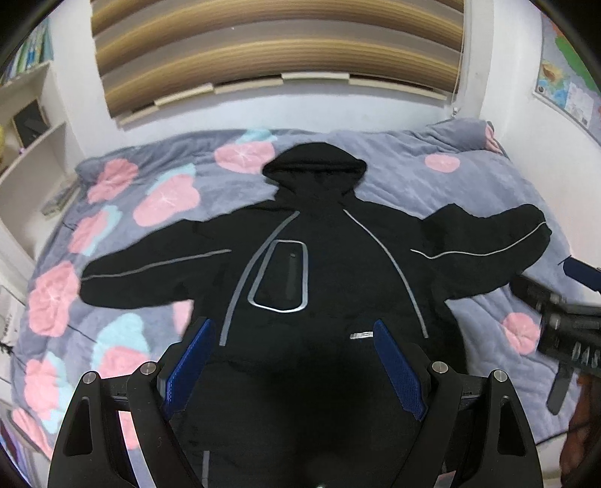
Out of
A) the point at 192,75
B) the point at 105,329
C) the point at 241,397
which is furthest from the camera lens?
the point at 192,75

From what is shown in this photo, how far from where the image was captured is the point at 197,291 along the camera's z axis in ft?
1.453

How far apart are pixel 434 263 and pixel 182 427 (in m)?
0.593

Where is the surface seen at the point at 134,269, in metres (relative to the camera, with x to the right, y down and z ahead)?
(-0.405, 0.035, 0.472)

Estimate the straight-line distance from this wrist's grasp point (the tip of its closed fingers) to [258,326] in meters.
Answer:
0.286

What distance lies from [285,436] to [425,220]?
563 mm

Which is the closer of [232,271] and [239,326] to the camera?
[239,326]

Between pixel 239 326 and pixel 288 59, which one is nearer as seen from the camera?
pixel 239 326

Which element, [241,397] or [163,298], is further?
[163,298]

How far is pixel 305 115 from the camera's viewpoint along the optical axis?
30.66 inches

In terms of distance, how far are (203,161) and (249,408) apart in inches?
30.25

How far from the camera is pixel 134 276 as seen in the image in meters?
0.462

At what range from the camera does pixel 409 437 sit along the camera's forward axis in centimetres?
24.8

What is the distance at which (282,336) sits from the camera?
381 millimetres

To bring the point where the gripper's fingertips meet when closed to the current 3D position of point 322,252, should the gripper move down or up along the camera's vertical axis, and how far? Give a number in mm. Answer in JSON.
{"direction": "up", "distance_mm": 40}

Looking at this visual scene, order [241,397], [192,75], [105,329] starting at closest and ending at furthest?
[241,397] < [105,329] < [192,75]

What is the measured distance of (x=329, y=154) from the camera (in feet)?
2.079

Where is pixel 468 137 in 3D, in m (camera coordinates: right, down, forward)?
(0.627, -0.432, 0.595)

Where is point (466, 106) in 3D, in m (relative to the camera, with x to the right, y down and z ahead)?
(0.692, -0.613, 0.606)

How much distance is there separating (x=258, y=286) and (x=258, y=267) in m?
0.044

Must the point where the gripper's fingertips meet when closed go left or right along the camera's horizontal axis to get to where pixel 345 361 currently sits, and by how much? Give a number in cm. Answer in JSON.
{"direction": "right", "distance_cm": 7.8}

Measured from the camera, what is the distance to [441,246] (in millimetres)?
463

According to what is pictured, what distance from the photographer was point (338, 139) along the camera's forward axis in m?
0.752

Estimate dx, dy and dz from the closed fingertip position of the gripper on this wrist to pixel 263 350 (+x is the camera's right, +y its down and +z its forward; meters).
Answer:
(-0.056, 0.125, 0.232)

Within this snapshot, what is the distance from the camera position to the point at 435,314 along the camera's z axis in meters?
0.382

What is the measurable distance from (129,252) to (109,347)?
26.2cm

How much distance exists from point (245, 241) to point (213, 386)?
0.315 metres
